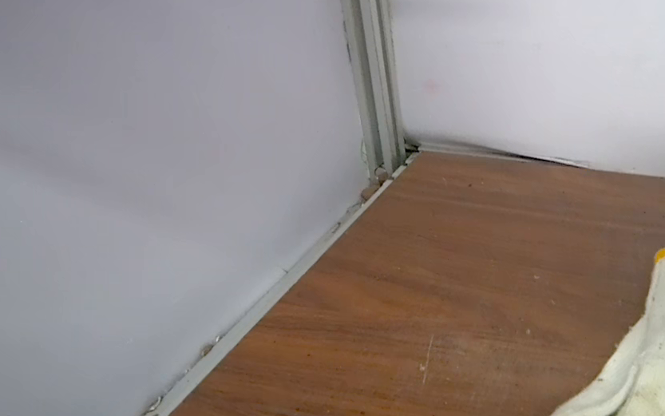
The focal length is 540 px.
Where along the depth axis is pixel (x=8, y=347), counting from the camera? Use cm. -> 31.4
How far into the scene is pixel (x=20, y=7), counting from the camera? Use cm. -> 30.6
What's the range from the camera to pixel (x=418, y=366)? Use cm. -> 28.7
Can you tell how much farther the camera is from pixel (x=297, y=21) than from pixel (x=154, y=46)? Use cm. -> 9.8
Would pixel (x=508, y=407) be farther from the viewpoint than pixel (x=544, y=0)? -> No
